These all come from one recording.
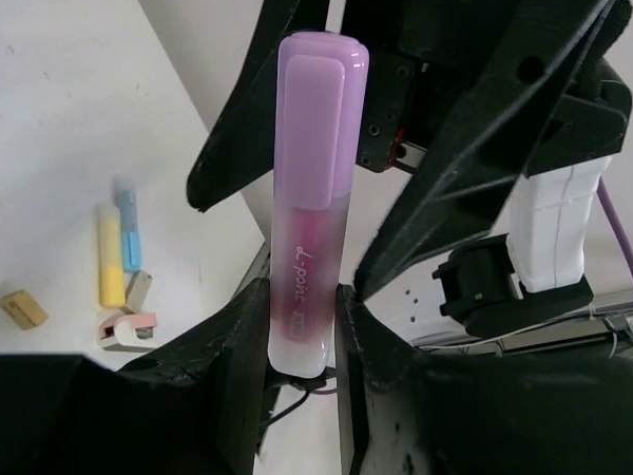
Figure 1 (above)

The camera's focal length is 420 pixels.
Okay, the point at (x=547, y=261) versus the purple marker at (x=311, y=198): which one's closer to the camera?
the purple marker at (x=311, y=198)
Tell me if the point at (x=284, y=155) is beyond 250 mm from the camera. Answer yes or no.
no
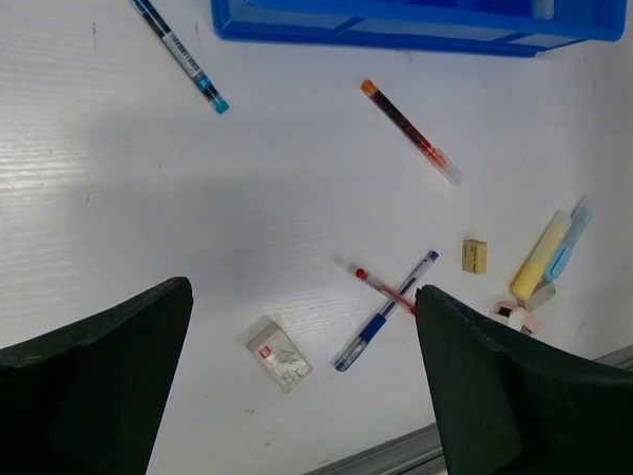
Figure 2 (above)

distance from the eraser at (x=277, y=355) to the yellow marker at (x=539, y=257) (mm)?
about 330 mm
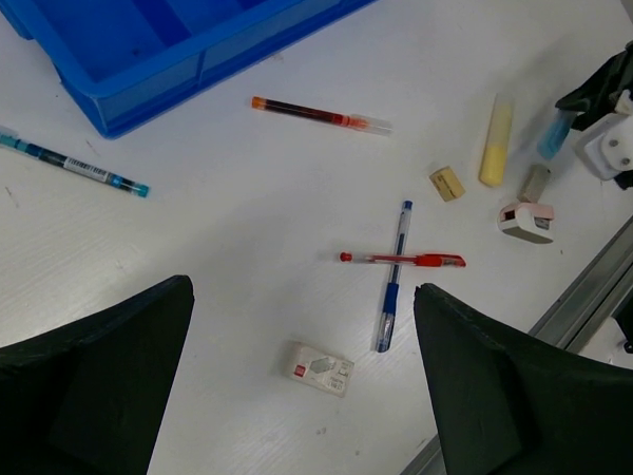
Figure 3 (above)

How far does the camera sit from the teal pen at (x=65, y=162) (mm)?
about 301 mm
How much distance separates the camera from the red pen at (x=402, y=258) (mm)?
about 398 mm
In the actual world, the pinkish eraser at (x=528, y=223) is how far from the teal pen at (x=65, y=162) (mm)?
about 433 mm
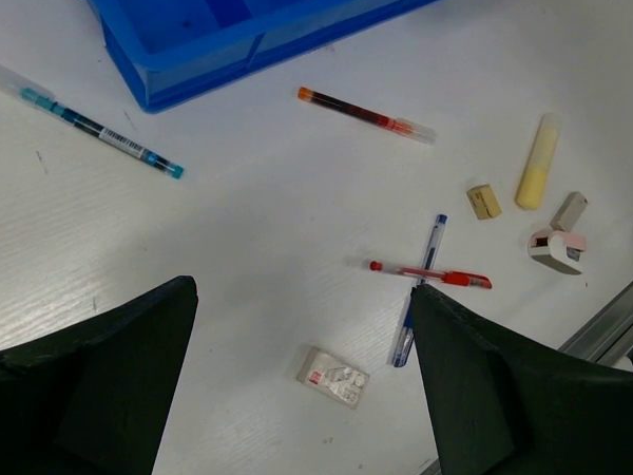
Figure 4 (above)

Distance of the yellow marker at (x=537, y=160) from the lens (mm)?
about 452 mm
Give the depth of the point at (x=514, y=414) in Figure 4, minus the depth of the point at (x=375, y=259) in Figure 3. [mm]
-320 mm
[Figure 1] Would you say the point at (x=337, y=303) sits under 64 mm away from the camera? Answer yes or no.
no
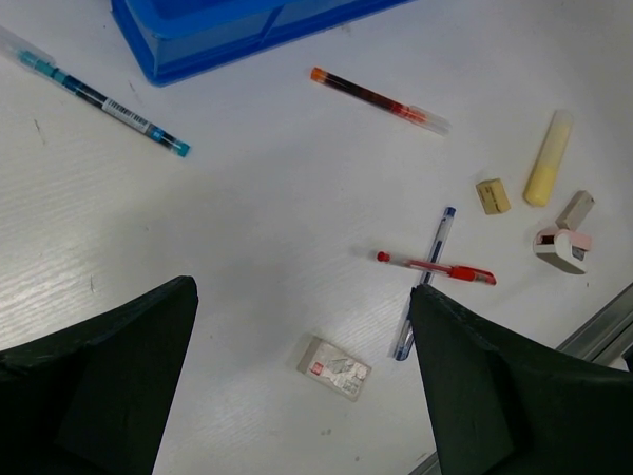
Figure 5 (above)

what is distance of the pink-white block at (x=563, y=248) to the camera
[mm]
about 420 mm
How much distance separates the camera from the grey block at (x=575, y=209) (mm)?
about 452 mm
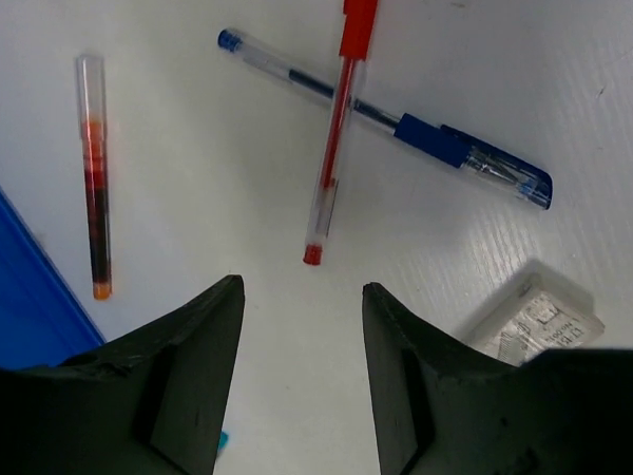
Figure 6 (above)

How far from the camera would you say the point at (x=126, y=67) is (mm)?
about 199 mm
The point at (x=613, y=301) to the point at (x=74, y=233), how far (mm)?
about 284 mm
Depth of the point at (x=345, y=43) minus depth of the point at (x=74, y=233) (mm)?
about -97 mm
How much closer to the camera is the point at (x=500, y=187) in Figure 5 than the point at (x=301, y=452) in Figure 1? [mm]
316 mm
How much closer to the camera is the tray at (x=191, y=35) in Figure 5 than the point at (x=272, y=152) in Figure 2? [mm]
101 mm
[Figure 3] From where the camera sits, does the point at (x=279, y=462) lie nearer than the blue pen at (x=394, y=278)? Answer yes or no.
yes
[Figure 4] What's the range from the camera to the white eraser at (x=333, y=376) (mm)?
about 332 mm
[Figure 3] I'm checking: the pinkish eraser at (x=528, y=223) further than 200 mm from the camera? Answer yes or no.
yes
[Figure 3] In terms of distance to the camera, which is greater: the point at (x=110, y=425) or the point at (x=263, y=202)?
the point at (x=263, y=202)
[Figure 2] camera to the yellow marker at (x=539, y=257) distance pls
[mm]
about 476 mm
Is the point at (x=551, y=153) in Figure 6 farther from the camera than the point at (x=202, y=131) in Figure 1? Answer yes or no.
no
